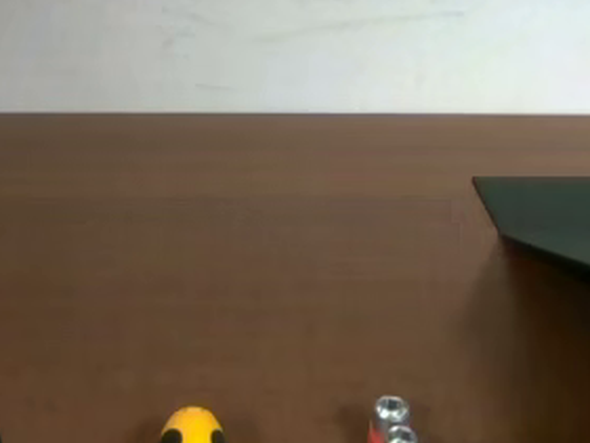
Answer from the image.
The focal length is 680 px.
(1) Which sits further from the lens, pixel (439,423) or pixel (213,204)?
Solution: pixel (213,204)
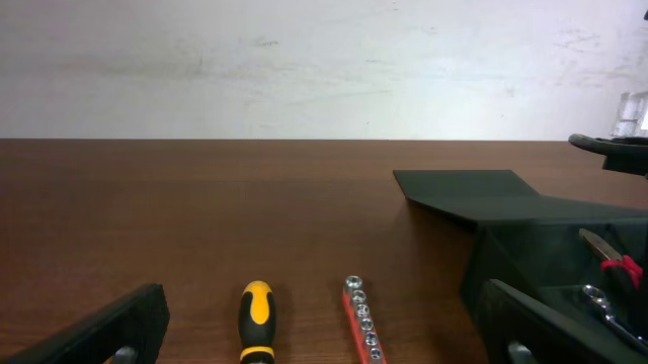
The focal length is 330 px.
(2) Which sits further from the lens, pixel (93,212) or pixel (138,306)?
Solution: pixel (93,212)
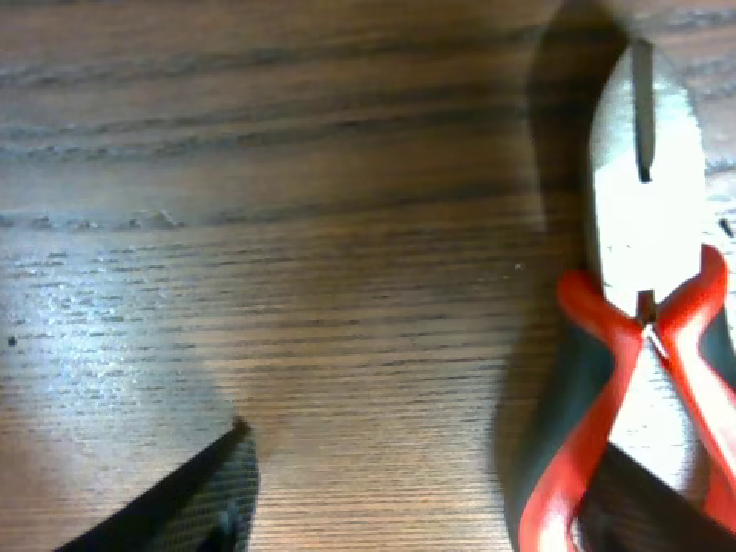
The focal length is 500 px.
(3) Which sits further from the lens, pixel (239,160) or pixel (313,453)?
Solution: pixel (313,453)
